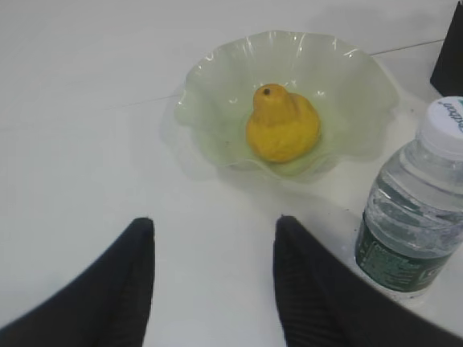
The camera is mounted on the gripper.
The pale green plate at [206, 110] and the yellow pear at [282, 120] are 10.7 cm apart.
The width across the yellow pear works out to 7.1 cm.
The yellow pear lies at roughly 37.2 cm from the camera.
